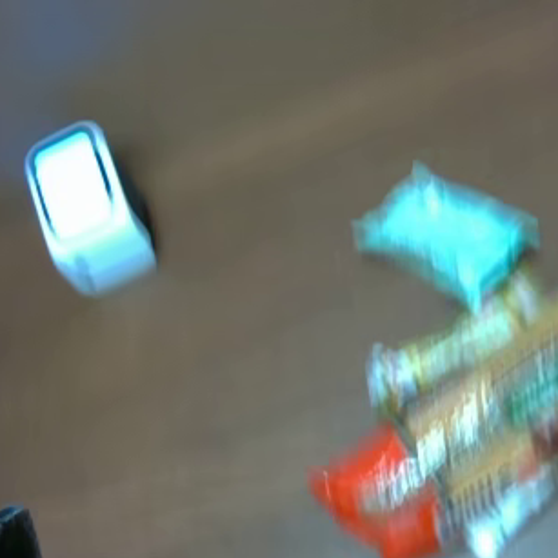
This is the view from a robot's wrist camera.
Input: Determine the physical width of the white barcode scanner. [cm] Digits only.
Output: 9.7
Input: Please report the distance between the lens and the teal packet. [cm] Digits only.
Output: 48.0
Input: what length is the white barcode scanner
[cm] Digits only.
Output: 16.6
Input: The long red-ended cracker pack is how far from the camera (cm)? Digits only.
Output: 34.1
